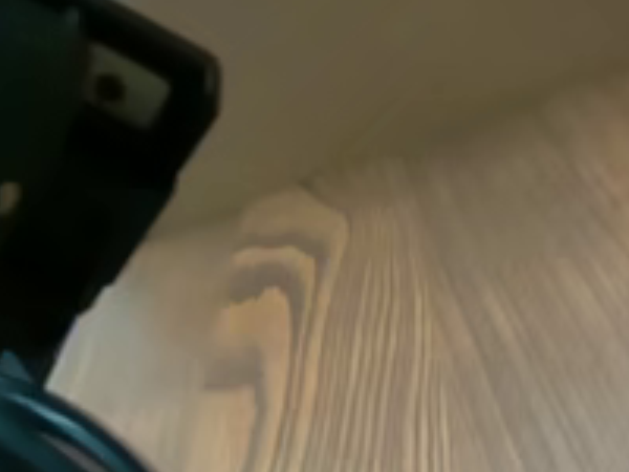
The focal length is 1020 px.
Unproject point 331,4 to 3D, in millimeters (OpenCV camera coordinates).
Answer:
(12, -188, 862)

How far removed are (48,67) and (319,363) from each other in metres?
0.47

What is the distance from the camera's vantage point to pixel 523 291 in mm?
601

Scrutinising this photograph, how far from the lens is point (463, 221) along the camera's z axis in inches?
28.16

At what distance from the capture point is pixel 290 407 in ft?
1.90

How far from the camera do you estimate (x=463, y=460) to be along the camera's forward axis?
0.48 meters

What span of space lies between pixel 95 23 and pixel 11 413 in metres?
0.10

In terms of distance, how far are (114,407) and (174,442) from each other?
0.09 metres

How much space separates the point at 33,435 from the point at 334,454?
17.35 inches

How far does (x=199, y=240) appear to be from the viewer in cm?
89.4

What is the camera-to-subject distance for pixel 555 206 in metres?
0.69

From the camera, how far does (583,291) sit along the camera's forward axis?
577 mm

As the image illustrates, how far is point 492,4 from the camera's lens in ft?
2.82

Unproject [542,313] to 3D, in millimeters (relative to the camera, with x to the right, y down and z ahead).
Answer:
(123, 43, 572)

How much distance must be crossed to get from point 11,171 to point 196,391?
505 mm

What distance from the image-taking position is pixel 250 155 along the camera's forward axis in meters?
0.92

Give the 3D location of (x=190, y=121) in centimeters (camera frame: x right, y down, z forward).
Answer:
(-2.3, -2.1, 18.6)
